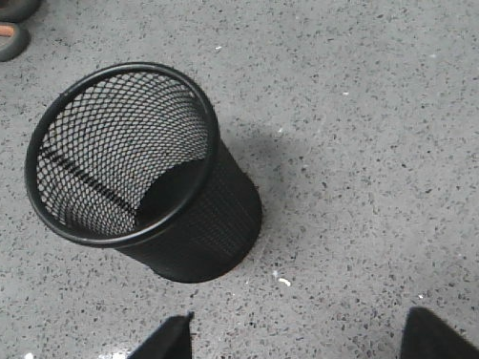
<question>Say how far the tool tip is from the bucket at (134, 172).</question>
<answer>Around 20.0 centimeters</answer>
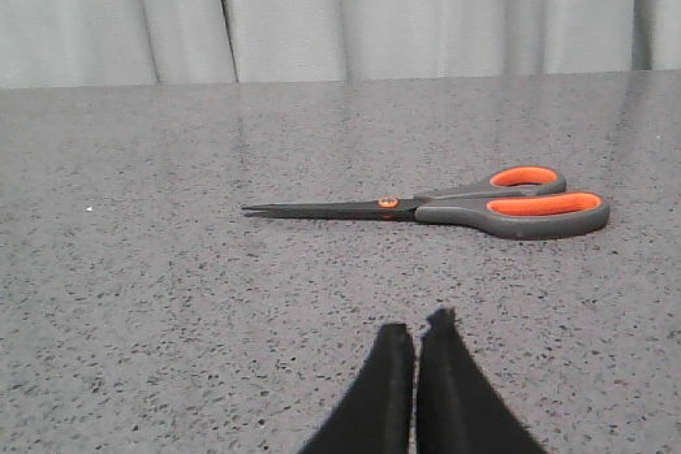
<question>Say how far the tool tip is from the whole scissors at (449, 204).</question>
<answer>Around 23.6 centimeters</answer>
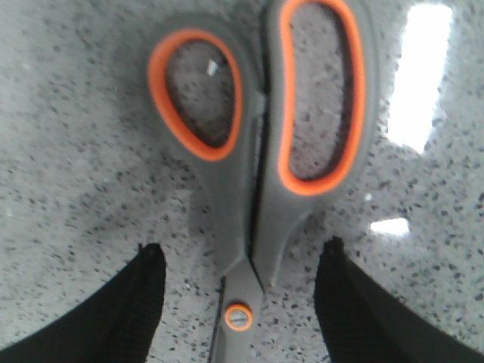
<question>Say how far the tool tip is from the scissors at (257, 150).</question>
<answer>Around 4.1 centimeters</answer>
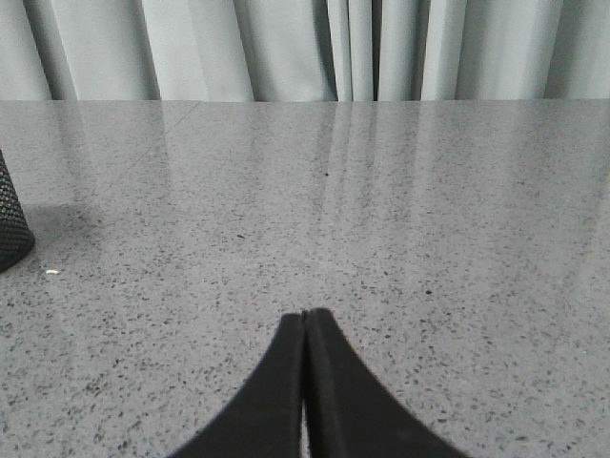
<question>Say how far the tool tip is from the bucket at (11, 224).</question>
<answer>Around 24.2 centimeters</answer>
